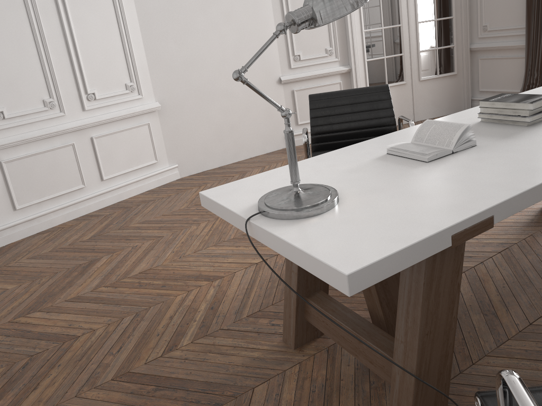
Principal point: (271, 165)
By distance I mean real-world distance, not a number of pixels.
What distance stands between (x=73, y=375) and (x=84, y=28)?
2.97m

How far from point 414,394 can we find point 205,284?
1.47 m

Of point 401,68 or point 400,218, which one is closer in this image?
point 400,218

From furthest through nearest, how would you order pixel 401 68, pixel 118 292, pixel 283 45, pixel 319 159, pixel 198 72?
1. pixel 401 68
2. pixel 283 45
3. pixel 198 72
4. pixel 118 292
5. pixel 319 159

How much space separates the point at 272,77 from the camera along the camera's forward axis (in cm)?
521

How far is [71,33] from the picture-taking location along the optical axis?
394 centimetres

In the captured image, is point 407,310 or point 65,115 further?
point 65,115

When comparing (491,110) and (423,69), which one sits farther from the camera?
(423,69)

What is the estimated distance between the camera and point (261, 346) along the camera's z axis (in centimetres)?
205

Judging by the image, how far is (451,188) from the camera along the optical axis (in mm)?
1496

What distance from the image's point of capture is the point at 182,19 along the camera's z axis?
4.58m

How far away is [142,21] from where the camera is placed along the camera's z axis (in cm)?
440

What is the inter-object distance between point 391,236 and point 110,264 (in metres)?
2.35

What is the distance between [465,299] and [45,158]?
3319 mm

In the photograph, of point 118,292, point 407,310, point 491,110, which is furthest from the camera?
point 118,292

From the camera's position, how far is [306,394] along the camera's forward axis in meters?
1.74

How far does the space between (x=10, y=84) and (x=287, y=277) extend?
2.88 m

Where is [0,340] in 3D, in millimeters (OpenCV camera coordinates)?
(-1384, 899, 2392)

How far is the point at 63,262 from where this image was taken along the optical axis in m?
3.22

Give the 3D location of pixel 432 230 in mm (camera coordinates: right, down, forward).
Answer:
(425, 173, 1230)

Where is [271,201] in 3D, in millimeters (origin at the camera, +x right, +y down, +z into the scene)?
(1, 120, 1528)

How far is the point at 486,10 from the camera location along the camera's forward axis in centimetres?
551

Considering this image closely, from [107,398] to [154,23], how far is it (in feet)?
11.4
